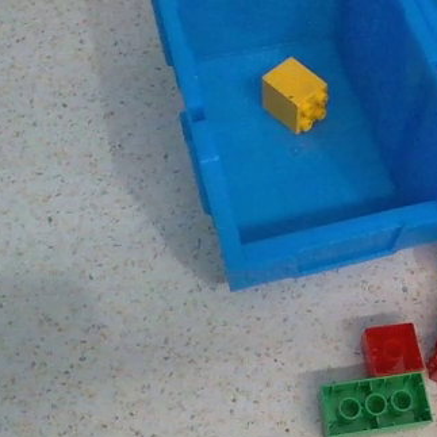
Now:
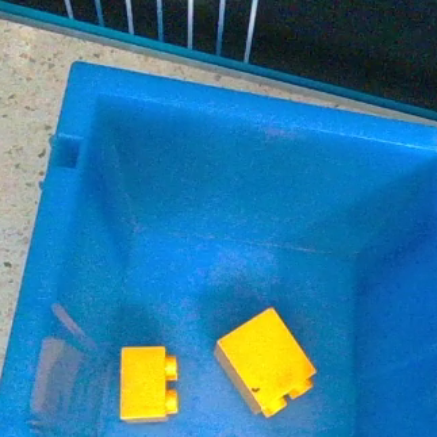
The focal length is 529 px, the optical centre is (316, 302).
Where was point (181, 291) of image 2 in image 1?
[230, 85]
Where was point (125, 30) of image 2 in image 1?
out of view
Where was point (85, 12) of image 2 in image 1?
out of view
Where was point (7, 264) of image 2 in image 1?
[121, 104]
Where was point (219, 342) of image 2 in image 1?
[265, 81]
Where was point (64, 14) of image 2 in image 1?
out of view
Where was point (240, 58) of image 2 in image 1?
out of view
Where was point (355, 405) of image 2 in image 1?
[363, 110]
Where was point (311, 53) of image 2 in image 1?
out of view
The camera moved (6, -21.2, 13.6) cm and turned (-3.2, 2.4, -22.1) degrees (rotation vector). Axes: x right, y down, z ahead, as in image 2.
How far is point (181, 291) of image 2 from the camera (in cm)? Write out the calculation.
In image 1: (230, 85)
Lens distortion: small
With the camera's turn undone = (230, 85) rotated by (3.2, -2.4, 22.1) degrees = (302, 28)
Shift in y = 28 − 291 = -263 px
Pixels from centre = 28 − 302 = -274 px
Depth = (focal length × move down − pixels from centre × move ahead) ÷ shift = (529 × (-21.2) − (-274) × 13.6) ÷ (-263) = (-11214.8 − (-3726.4)) ÷ (-263) = -7488.4 ÷ (-263) = 28.5 cm
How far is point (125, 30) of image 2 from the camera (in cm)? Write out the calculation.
In image 1: out of view, so can't triangulate
Estimated depth ≈ 33.2 cm
